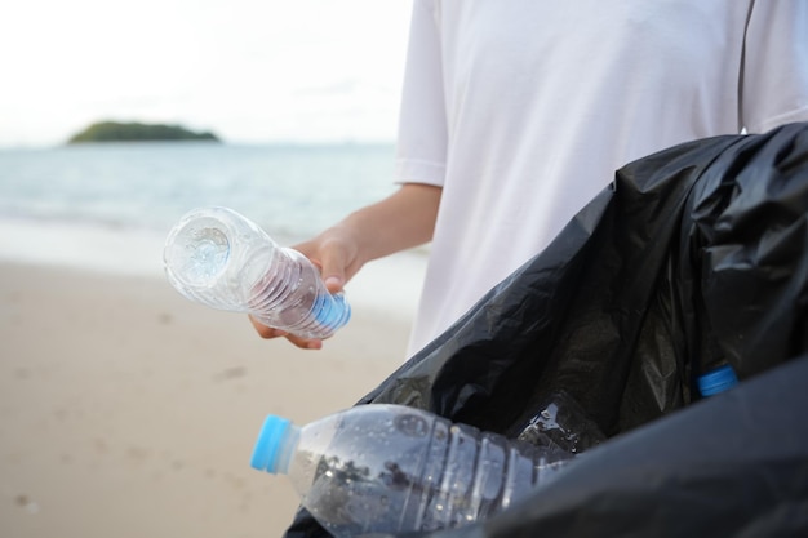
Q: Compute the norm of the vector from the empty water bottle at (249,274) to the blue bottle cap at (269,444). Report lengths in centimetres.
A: 19.9
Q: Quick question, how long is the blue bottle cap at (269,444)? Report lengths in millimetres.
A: 29
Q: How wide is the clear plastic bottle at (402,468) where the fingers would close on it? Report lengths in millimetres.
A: 66
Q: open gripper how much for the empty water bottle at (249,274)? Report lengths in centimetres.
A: 5.5
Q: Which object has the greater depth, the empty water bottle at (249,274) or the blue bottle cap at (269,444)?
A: empty water bottle
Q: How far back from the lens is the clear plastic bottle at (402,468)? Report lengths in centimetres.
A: 56.6
